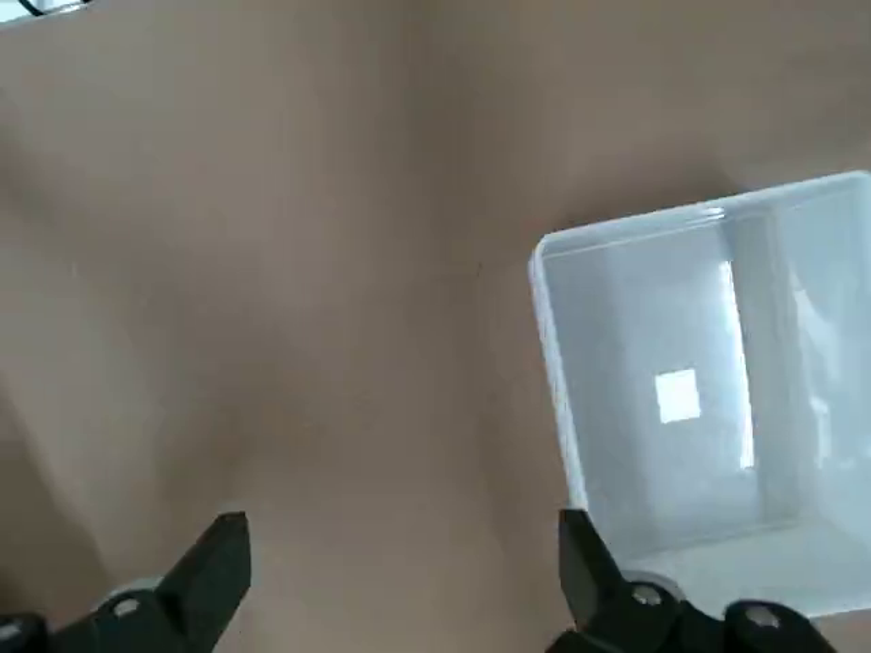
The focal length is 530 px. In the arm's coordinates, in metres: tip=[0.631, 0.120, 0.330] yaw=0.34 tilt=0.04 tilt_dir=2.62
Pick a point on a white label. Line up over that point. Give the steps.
White label: pixel (677, 395)
Where the gripper would land: (437, 357)
Offset right in the picture ≈ 0.217 m
Offset up in the picture ≈ -0.035 m
Picture right, in the arm's axes = (cos(yaw), sin(yaw)) = (cos(0.34), sin(0.34)) = (0.943, 0.333)
Picture up, in the arm's axes = (-sin(yaw), cos(yaw)) = (-0.333, 0.943)
Move = offset right * picture right + offset up * picture up = 0.217 * (0.943, 0.333) + (-0.035) * (-0.333, 0.943) = (0.216, 0.039) m
New position = tip + move = (0.631, 0.120) + (0.216, 0.039) = (0.847, 0.159) m
Distance to move = sqrt(0.216^2 + 0.039^2) = 0.219 m
Lined up to begin with (within 0.02 m)? 0.219 >= 0.02, so no
